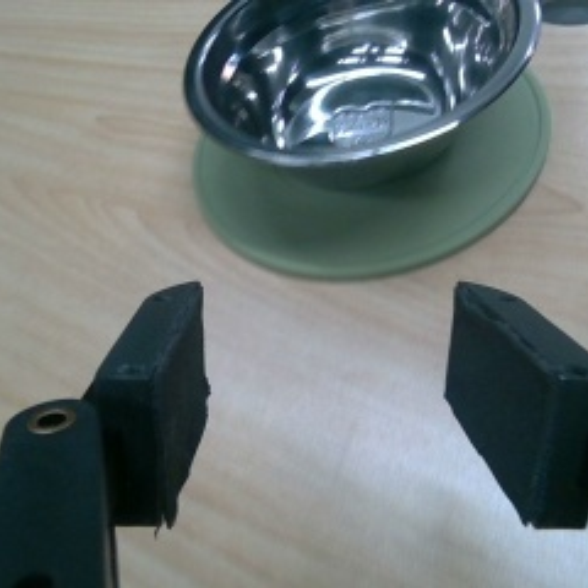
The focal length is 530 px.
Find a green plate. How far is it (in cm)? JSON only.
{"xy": [312, 231], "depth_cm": 22.0}
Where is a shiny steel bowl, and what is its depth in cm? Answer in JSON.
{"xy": [334, 84], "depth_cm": 25.4}
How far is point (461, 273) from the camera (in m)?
0.20
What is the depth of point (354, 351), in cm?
19.1
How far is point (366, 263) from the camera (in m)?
0.20
